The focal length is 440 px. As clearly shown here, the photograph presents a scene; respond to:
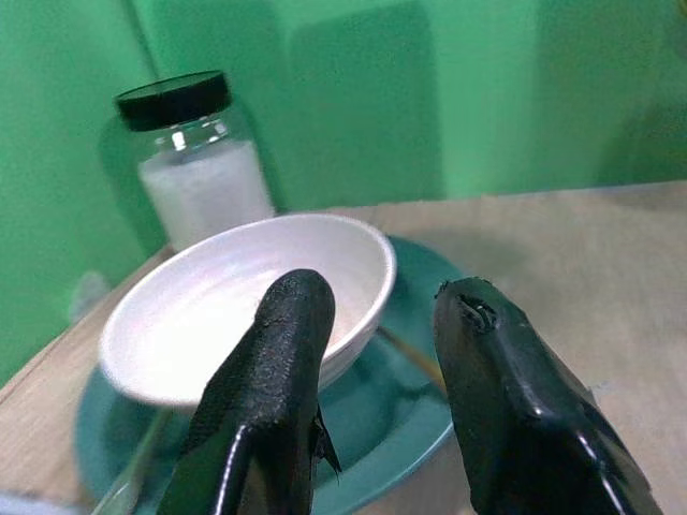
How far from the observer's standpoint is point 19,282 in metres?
0.314

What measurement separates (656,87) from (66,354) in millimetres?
487

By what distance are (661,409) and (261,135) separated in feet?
1.239

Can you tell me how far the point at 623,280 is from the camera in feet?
0.940

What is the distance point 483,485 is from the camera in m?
0.070

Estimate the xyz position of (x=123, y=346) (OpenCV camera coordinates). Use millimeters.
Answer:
(-113, 44, 221)

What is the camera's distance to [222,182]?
0.375 meters

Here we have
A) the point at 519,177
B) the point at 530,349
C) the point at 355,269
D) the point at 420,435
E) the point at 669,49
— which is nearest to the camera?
the point at 530,349

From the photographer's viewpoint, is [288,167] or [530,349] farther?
[288,167]

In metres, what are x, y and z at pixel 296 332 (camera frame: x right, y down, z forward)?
(-0.008, 0.012, 0.073)

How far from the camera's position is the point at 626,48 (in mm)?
323

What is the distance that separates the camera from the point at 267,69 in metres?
0.395

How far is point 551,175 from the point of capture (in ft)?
1.274

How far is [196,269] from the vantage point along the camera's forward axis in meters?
0.272

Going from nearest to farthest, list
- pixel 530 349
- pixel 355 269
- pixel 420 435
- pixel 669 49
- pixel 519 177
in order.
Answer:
pixel 530 349 < pixel 420 435 < pixel 355 269 < pixel 669 49 < pixel 519 177

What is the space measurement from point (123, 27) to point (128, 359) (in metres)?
0.321

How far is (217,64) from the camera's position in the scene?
0.403 meters

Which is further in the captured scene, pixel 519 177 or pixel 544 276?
pixel 519 177

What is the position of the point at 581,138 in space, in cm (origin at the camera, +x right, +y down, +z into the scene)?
(19.6, -10.1, 36.5)

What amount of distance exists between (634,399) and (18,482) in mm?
325

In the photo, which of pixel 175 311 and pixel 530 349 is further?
pixel 175 311

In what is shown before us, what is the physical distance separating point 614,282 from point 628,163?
142 millimetres

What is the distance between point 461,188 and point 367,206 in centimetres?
9.4
